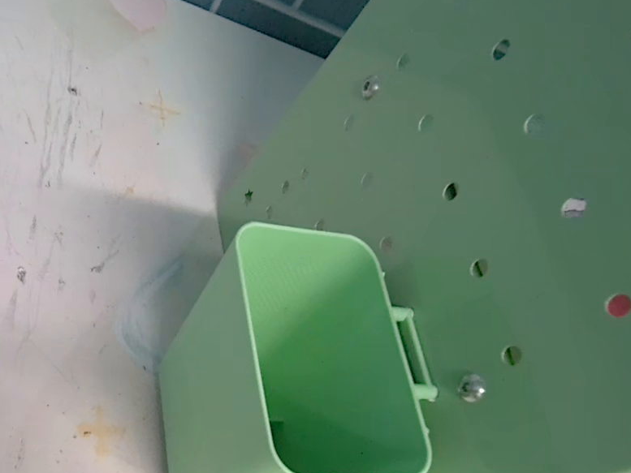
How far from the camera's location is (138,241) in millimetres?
308

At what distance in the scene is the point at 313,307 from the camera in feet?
0.816

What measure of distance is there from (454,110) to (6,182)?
21.2 centimetres

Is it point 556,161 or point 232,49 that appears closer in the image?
point 556,161

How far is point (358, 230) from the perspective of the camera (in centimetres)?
25.9

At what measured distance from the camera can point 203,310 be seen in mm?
220

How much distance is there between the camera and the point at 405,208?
0.242 metres

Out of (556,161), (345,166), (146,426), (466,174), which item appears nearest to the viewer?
(556,161)

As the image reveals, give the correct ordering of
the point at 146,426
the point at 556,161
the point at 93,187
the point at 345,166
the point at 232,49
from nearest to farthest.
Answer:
1. the point at 556,161
2. the point at 146,426
3. the point at 345,166
4. the point at 93,187
5. the point at 232,49

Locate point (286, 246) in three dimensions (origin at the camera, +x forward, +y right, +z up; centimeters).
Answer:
(22.2, -1.2, -0.4)

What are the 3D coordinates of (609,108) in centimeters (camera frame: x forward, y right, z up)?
(19.5, 7.4, 2.9)

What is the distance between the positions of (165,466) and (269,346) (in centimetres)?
7.4

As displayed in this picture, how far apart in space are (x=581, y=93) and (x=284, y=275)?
4.02 inches

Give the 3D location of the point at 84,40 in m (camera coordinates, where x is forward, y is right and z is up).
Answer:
(0.371, -0.153, 0.123)

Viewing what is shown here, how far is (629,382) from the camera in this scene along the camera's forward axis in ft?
0.564

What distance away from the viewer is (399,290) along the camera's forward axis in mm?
235

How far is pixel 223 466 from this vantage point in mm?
187

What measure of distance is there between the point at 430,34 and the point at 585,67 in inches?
2.52

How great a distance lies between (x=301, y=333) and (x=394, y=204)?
0.202 ft

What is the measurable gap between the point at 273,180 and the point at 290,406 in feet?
0.385

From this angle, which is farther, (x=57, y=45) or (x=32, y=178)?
(x=57, y=45)

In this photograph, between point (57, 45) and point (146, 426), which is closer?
point (146, 426)

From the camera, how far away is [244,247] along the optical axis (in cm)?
21.3
